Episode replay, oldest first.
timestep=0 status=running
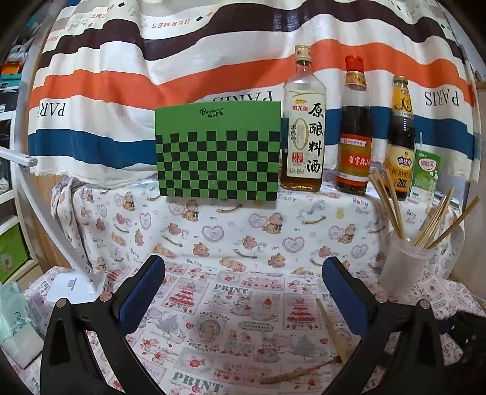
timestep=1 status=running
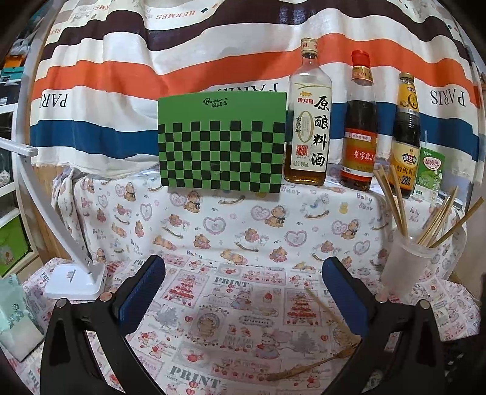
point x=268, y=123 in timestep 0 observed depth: 21.2 centimetres.
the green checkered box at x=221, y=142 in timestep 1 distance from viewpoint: 22.6 centimetres.
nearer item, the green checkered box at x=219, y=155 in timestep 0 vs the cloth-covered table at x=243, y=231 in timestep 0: The green checkered box.
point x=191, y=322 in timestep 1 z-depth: 19.7 centimetres.
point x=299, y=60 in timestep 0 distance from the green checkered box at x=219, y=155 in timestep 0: 21.1 centimetres.
